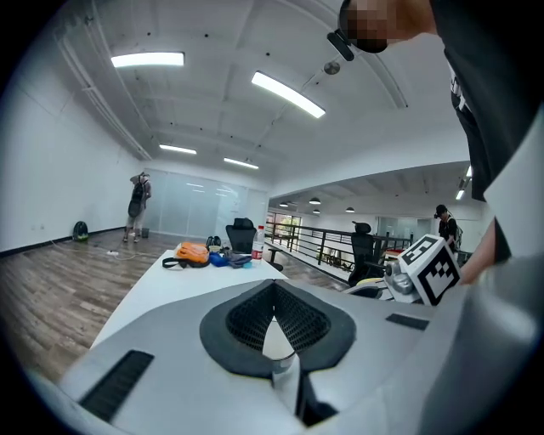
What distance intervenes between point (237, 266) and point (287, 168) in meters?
4.813

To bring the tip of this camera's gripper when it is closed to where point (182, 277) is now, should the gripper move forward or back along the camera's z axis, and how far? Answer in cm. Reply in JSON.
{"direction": "forward", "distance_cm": 30.7}

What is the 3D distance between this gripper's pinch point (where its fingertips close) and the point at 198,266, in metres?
0.578

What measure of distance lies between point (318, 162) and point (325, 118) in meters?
1.223

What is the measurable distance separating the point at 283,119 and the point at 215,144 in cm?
283.4

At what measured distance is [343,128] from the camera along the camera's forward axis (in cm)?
261.1

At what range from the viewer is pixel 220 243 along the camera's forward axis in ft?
11.388

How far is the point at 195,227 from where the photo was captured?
4.474 meters

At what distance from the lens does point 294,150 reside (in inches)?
172.89

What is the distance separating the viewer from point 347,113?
2282 millimetres

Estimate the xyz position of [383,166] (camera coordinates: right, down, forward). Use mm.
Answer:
(2051, -945, 1857)

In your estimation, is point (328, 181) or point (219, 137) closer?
point (328, 181)

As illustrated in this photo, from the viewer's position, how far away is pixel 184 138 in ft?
12.638

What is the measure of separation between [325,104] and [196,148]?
494.2cm

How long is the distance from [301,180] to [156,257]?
4.472 meters

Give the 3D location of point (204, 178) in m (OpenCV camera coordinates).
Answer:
(-2.781, -1.567, 4.691)

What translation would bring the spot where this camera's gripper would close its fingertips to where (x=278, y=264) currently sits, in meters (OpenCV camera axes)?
(0.058, 0.578, 1.545)

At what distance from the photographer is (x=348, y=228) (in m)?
4.685

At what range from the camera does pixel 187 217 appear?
4.340m

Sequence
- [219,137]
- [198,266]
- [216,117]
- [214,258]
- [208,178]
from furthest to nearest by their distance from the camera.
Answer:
[208,178] → [219,137] → [216,117] → [214,258] → [198,266]

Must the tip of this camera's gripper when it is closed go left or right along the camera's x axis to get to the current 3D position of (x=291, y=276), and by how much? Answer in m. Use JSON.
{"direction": "right", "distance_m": 0.384}

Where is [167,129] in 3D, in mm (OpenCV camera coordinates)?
(-3677, -3078, 3178)

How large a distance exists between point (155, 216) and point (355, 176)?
634.1 cm

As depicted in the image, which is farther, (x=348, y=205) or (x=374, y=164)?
(x=348, y=205)

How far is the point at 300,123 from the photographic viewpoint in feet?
10.010

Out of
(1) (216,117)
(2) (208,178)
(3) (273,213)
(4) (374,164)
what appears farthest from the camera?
(3) (273,213)

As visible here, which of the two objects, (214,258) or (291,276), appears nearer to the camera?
(214,258)
